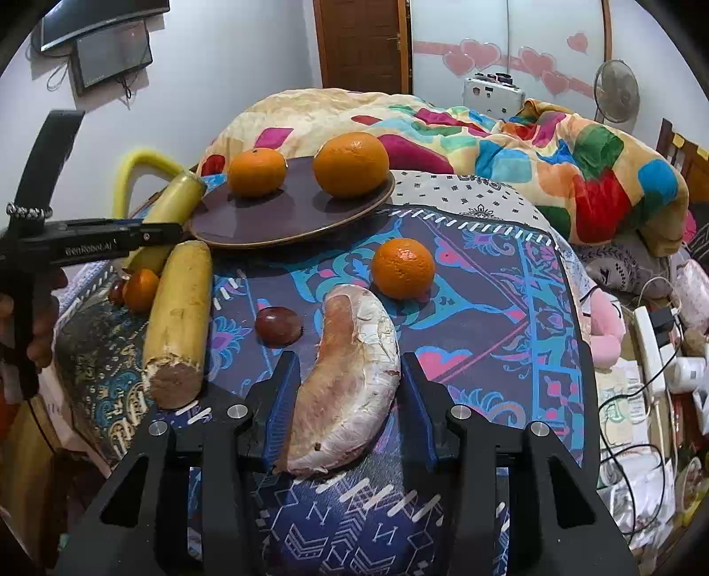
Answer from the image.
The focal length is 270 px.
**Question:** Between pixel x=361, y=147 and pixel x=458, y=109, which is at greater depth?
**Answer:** Pixel x=458, y=109

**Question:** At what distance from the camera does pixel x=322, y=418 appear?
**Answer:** 92 millimetres

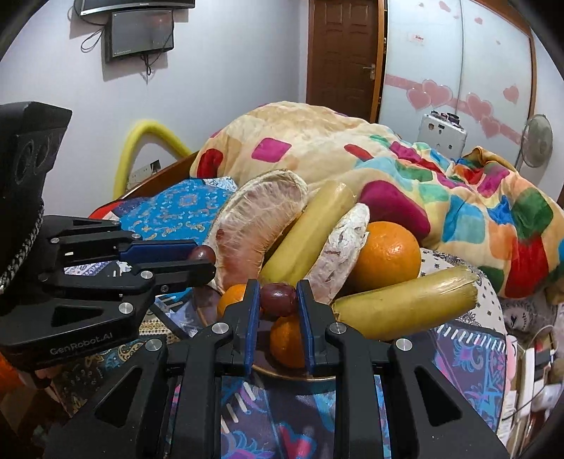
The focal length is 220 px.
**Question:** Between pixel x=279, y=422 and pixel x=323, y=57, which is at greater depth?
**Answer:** Pixel x=323, y=57

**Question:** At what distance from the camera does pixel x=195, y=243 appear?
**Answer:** 151 millimetres

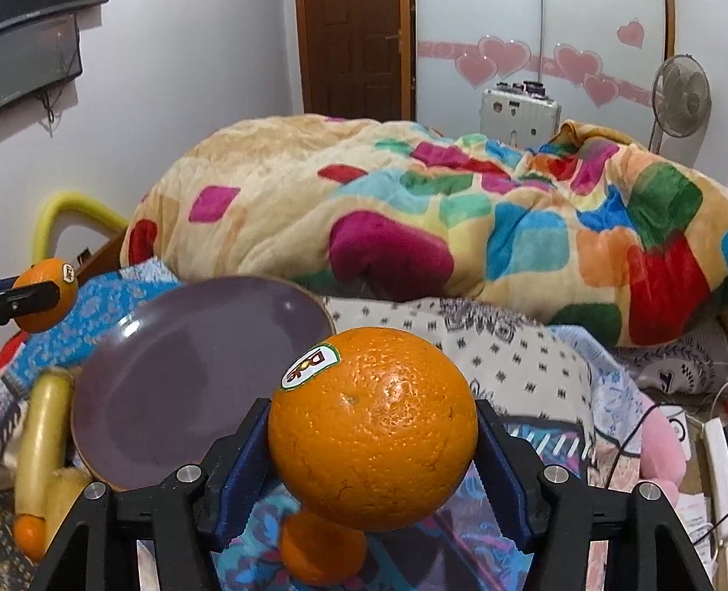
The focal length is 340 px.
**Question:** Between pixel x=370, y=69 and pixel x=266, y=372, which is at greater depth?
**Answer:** Pixel x=370, y=69

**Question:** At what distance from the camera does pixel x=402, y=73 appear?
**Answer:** 1612 millimetres

